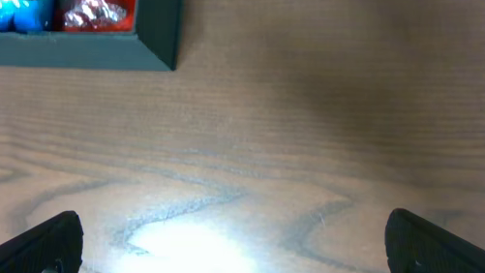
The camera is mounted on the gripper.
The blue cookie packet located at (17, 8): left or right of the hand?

left

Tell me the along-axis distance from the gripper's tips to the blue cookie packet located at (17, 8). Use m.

0.158

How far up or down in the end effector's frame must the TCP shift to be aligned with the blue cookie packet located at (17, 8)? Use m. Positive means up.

0.052

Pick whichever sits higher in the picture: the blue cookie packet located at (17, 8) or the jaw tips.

the blue cookie packet located at (17, 8)

